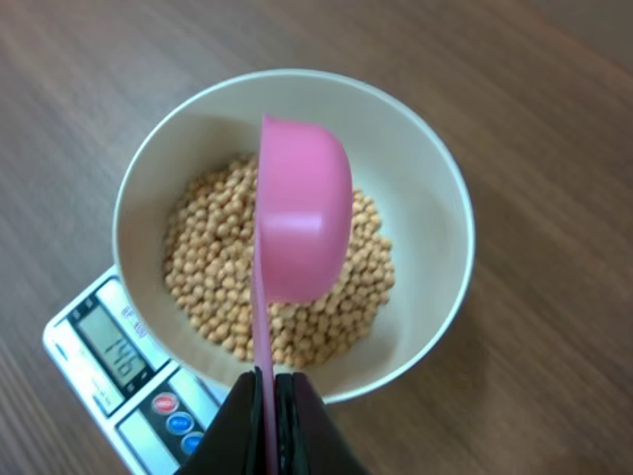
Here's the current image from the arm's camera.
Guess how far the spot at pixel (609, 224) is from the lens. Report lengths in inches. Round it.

13 inches.

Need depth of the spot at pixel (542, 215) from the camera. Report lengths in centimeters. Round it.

33 centimeters.

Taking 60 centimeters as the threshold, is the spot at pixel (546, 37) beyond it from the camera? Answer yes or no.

No.

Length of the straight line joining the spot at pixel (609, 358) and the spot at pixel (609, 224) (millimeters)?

97 millimeters.

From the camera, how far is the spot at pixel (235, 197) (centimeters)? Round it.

24 centimeters.

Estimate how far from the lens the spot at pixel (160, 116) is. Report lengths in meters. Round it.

0.33 meters.

